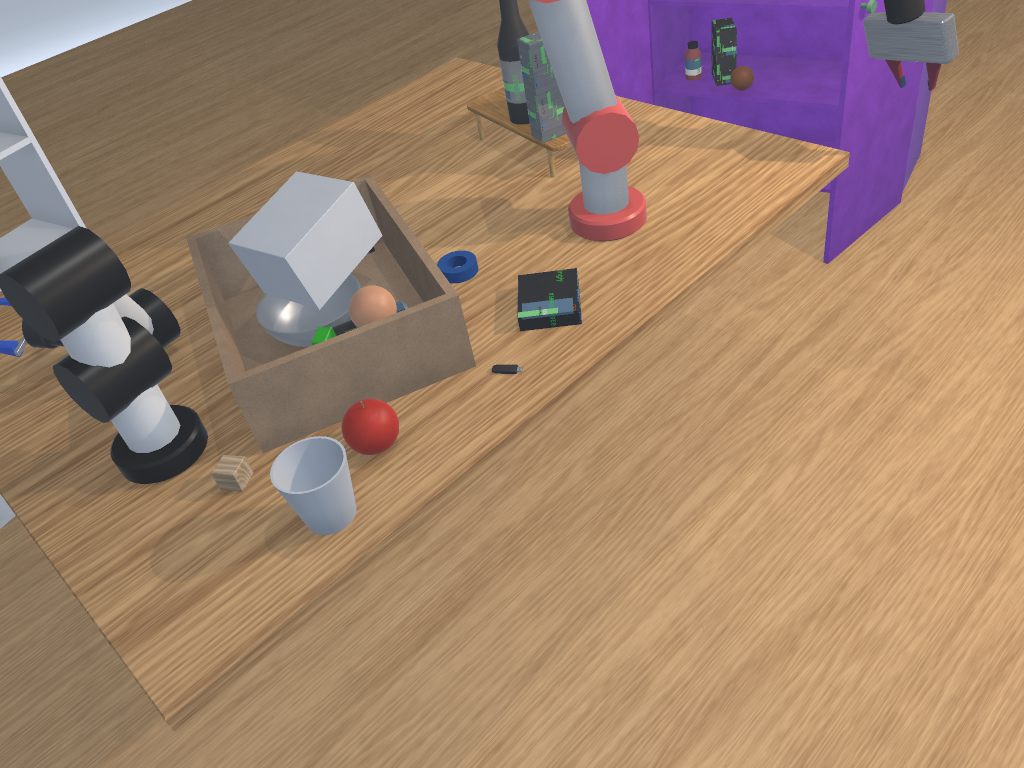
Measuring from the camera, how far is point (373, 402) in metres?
1.04

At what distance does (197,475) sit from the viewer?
108.7 cm

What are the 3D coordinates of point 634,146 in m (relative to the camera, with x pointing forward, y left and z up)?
(1.244, -0.178, 0.345)

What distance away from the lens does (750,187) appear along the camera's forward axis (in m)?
1.39

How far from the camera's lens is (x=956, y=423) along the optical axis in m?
1.79

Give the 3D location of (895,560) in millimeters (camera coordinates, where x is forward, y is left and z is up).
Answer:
(1573, -705, -325)

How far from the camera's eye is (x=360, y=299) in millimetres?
1103

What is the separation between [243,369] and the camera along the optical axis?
3.844 ft

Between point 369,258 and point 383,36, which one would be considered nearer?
point 369,258

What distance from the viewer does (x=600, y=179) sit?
4.231 ft

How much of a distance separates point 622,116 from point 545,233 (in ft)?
0.79

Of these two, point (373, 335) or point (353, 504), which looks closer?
point (353, 504)

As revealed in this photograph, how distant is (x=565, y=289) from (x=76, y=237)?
2.033 ft

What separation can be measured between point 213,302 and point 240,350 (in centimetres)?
12.2

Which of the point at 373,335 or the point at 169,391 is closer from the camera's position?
the point at 373,335

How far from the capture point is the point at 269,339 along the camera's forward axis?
1278mm

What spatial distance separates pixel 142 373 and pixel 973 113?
2.69 metres
